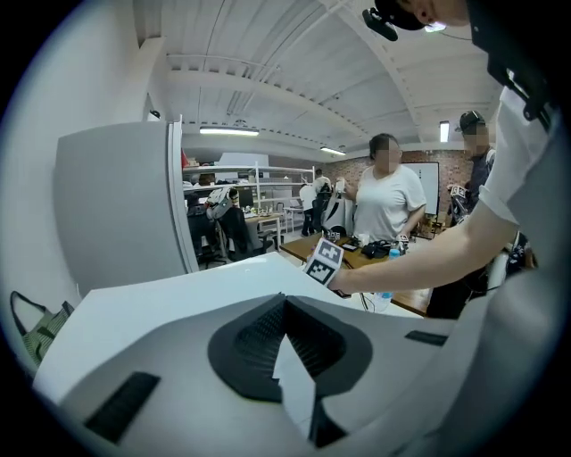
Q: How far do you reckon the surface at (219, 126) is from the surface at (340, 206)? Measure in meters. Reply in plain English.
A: Roughly 3.95 m.
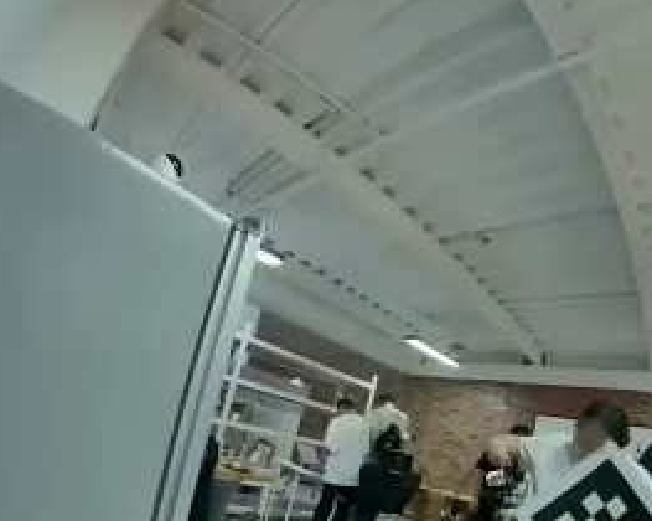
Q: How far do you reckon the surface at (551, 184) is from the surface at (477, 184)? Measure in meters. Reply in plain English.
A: Roughly 0.55 m.
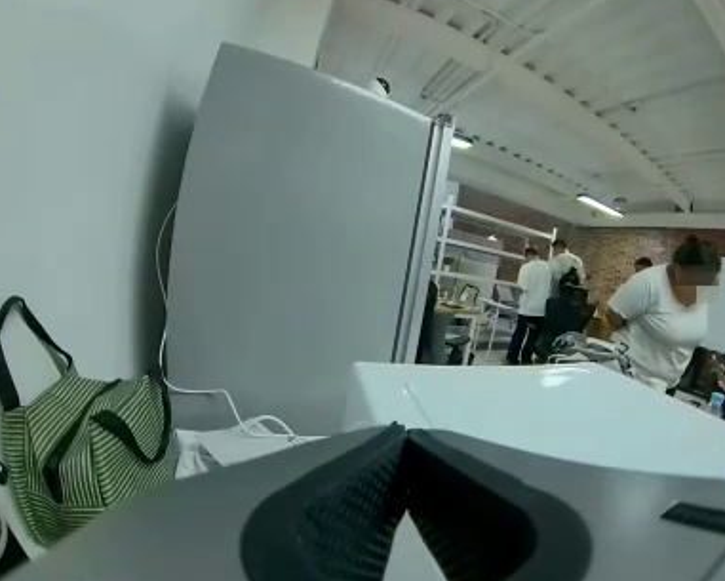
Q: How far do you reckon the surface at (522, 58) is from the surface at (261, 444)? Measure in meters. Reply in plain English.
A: Roughly 3.32 m.
